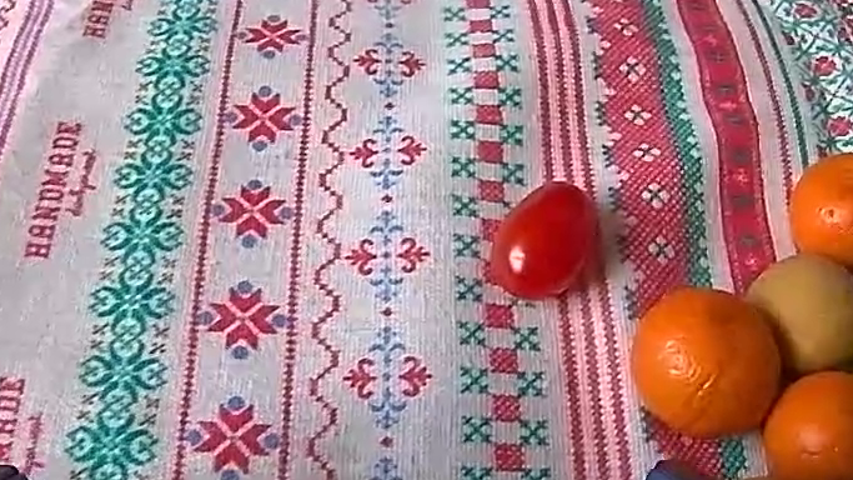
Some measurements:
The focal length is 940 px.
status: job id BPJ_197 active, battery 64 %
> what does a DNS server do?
translates domain names into IP addresses
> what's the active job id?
BPJ_197
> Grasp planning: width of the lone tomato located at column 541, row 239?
2.2 centimetres
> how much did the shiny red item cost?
can't tell from the photo
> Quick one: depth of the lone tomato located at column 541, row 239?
20.3 centimetres
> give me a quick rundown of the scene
A patterned cloth with folk-style motifs in red, green and blue covers the surface. A shiny red tomato-like item sits by itself right of center, and a cluster of orange citrus-like fruit with a brownish round one is at the right edge. Small dark tips, probably the gripper's, show at the bottom edge.
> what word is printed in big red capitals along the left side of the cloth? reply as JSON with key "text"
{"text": "HANDMADE"}
